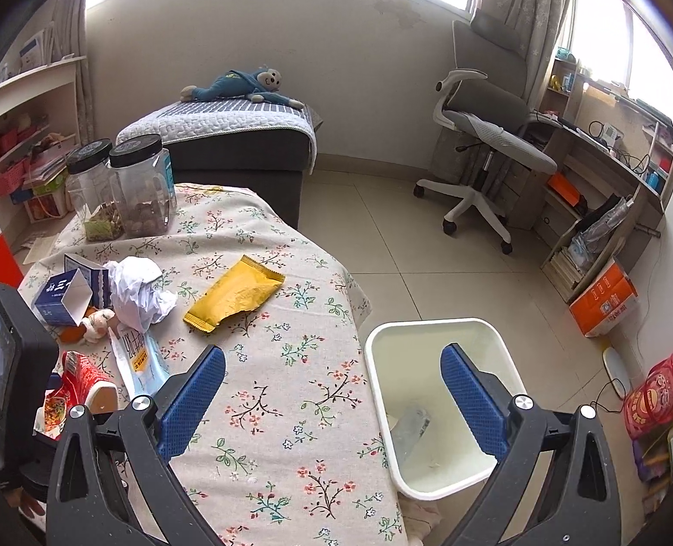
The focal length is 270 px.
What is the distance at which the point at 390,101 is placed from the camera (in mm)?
1096

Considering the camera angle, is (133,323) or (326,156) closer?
(133,323)

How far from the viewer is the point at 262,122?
54.7 cm

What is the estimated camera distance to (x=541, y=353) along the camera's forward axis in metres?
0.668

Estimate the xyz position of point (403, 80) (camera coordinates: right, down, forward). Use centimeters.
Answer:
(32.5, -93.4, 101.3)

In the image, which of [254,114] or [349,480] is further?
[254,114]

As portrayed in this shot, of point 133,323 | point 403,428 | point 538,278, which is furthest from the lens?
point 538,278

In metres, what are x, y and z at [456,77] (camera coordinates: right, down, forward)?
(0.498, -0.810, 0.799)

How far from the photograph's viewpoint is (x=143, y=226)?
1.149ft

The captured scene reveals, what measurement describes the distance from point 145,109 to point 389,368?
1.425 m

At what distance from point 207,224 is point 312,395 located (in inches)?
12.78

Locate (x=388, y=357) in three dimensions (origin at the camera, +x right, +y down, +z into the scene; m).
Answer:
(0.073, 0.120, 0.360)

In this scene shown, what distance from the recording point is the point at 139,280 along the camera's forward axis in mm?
208

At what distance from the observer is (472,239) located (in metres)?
1.073

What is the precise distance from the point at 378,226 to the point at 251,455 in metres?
0.907

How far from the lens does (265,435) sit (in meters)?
0.208

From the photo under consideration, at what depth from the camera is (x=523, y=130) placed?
1.013m

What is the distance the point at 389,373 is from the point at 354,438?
186 millimetres

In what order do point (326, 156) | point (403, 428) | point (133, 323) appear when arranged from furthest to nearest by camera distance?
point (326, 156) > point (403, 428) > point (133, 323)

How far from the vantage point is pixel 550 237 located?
1264 millimetres

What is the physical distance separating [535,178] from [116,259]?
1721 millimetres

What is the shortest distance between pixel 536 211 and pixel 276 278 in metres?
1.647

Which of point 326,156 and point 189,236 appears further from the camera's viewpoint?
point 326,156
